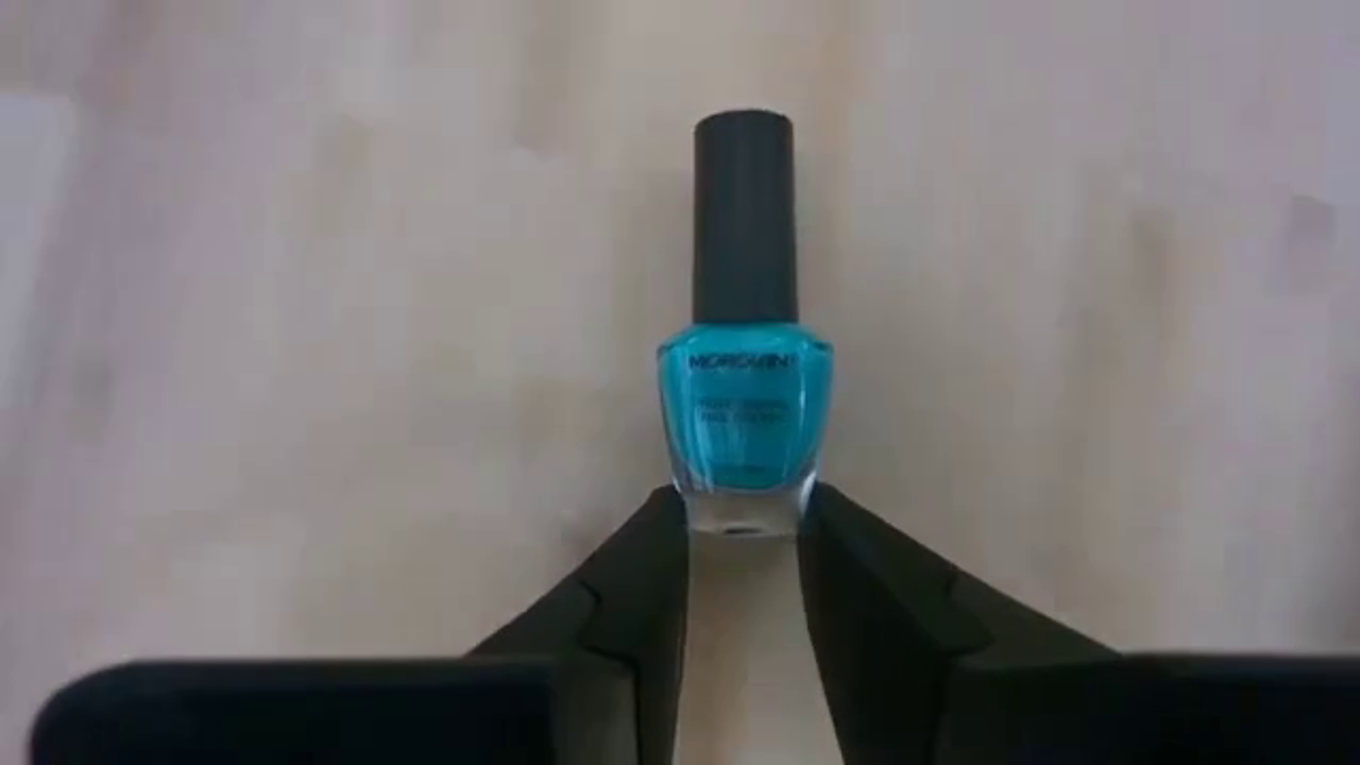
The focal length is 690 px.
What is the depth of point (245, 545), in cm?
11.6
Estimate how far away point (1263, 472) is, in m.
0.115
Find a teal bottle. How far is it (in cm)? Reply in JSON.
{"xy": [742, 404], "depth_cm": 10.3}
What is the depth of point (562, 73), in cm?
12.2
